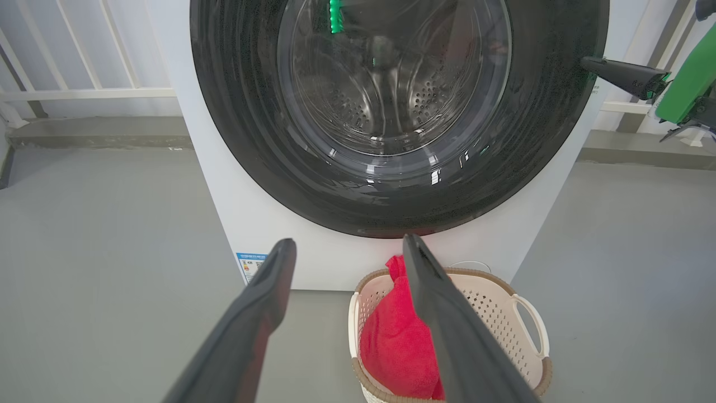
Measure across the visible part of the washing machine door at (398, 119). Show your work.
Real span ≈ 43.4 cm
Opposite edges: (212, 119), (578, 119)
Span in the image = 578 - 212 = 366 px
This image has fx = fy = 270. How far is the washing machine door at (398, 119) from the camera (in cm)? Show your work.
Depth = focal length × real span / span in the image = 270 × 43.4 / 366 = 32.0 cm
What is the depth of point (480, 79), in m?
0.337
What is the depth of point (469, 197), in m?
0.381
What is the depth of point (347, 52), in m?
0.336
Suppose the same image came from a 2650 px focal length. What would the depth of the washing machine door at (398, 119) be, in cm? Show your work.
Depth = focal length × real span / span in the image = 2650 × 43.4 / 366 = 314.2 cm
